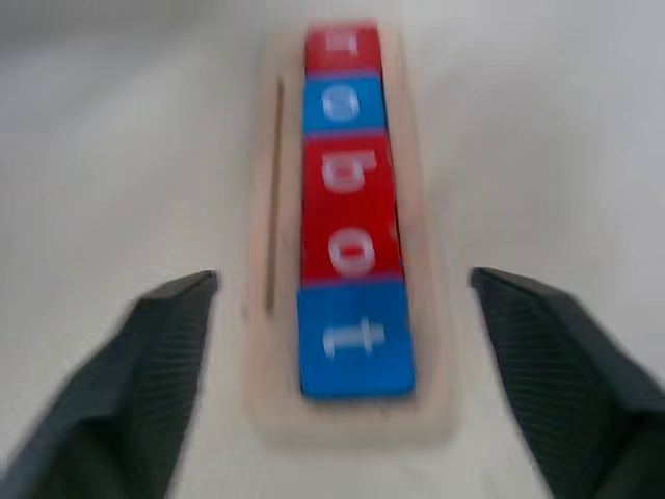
Q: How much farther from the camera is the spot at pixel column 420, row 346 than the spot at pixel column 158, row 319?
A: 6.1cm.
Q: What is the depth value of the spot at pixel column 440, row 349?
A: 12.8cm.
Q: is the spot at pixel column 398, row 242 more distant from the lens than the spot at pixel column 566, row 326
A: Yes.
Q: I'm wondering how far the spot at pixel column 566, row 326 is from the spot at pixel column 158, row 319.
A: 6.8cm.
Q: What's the z-distance of the spot at pixel column 543, row 428 from the camera?
A: 7.1cm.
Q: I'd like the distance from the camera to the spot at pixel column 597, row 344.
A: 6.4cm.
